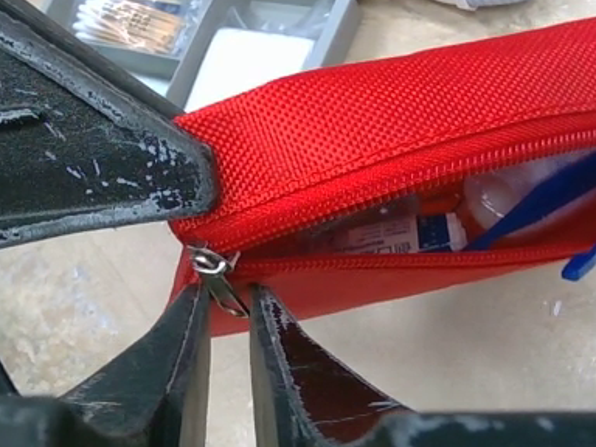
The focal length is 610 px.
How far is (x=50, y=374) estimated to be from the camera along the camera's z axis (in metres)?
0.360

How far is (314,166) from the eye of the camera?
11.6 cm

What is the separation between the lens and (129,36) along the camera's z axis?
405mm

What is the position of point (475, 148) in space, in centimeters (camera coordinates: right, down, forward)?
(3.2, -1.4, 11.6)

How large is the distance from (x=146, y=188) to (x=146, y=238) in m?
0.260

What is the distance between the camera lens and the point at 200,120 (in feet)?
0.385

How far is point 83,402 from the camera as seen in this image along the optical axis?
75 mm

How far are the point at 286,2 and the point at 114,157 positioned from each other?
0.283m

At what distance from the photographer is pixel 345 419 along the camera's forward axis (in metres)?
0.070

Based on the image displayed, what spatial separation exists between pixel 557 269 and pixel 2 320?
0.332 m

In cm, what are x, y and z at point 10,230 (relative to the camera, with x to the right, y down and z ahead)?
(-5.5, 0.1, 11.2)

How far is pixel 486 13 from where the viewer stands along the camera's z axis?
1.080 feet

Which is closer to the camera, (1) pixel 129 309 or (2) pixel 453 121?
(2) pixel 453 121

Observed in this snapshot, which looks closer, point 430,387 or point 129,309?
point 430,387

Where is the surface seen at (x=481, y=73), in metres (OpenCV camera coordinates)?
(0.035, -0.029, 0.122)

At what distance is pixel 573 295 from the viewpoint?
27.2 cm

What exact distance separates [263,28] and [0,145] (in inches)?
11.26

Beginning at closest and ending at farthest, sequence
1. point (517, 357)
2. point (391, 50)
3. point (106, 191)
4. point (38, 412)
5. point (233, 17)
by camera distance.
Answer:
1. point (38, 412)
2. point (106, 191)
3. point (517, 357)
4. point (391, 50)
5. point (233, 17)

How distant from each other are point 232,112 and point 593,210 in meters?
0.113

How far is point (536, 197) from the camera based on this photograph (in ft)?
0.571

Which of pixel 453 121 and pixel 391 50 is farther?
pixel 391 50

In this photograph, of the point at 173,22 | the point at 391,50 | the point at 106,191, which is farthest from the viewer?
the point at 173,22
